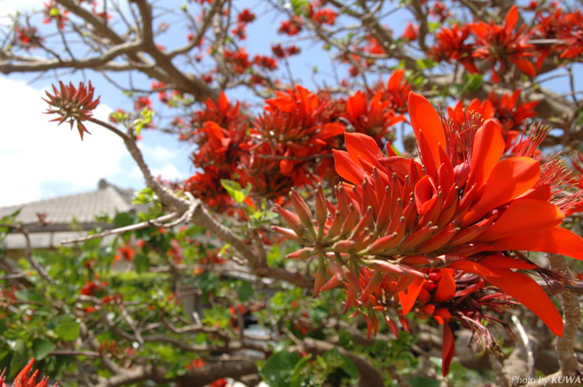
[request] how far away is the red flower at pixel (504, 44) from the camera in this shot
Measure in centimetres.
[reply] 57.2 centimetres
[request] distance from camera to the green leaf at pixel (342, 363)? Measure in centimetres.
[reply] 54.0 centimetres
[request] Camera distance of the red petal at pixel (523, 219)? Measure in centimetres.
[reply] 21.4 centimetres
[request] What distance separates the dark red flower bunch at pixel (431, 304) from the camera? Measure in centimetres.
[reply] 32.1 centimetres
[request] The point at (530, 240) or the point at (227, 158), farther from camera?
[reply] the point at (227, 158)
